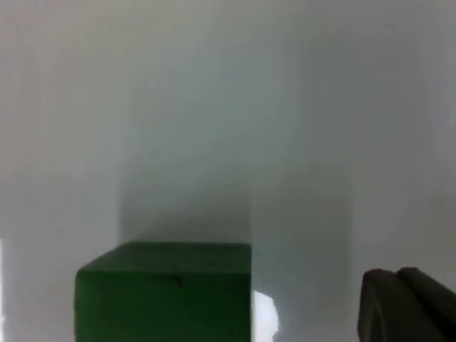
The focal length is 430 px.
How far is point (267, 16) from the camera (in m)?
0.170
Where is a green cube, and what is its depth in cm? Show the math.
Pixel: (146, 291)
Opposite edges: (75, 292), (250, 292)
Size in the image = 250 - 75 = 175 px
Physical size ≈ 4.9 cm
Depth = focal length × physical size / size in the image = 430 × 4.9 / 175 = 12.0 cm
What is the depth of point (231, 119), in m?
0.170
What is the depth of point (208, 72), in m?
0.171
